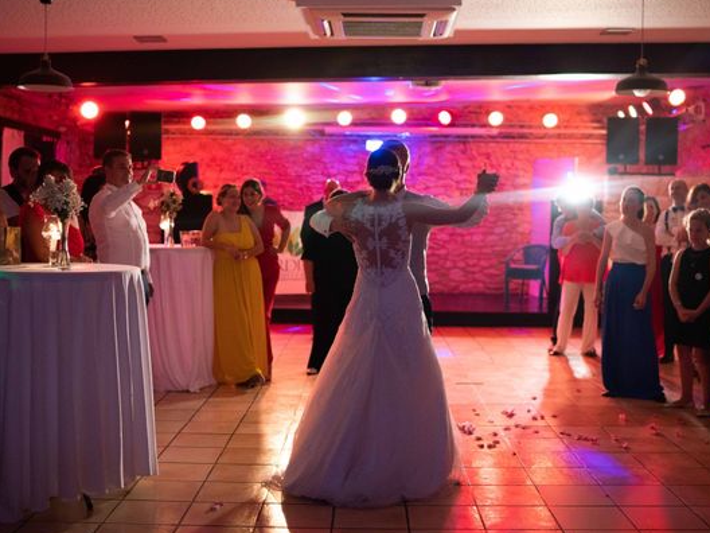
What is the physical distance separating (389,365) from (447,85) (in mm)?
7223

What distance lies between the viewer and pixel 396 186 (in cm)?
400

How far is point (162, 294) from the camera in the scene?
607 cm

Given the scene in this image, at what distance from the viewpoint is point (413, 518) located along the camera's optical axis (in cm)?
348

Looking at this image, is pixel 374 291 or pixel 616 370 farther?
pixel 616 370

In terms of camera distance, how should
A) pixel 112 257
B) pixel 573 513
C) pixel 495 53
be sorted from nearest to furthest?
pixel 573 513
pixel 112 257
pixel 495 53

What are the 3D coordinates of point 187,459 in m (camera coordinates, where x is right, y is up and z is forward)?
(-0.89, -1.02, 4.36)

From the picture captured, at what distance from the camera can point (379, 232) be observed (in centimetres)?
375

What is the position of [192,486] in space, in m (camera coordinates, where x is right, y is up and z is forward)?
(-0.77, -1.04, 3.91)

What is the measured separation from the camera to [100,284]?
11.1ft

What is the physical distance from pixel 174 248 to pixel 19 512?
9.61 feet

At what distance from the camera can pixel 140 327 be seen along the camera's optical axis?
362 cm

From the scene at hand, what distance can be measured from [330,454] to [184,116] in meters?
10.0

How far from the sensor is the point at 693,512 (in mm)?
3613

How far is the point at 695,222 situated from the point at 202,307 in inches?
138

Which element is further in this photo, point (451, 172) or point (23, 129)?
point (451, 172)

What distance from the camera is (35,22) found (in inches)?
257

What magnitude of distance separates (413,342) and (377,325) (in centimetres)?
19

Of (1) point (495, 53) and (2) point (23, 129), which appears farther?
(2) point (23, 129)

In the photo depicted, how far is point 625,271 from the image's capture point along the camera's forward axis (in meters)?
5.91

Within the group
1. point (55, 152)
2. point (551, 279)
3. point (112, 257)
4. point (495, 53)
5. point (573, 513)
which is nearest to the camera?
point (573, 513)

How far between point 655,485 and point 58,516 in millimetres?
2759

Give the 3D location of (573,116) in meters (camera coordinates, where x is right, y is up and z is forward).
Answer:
(3.26, 2.24, 12.28)
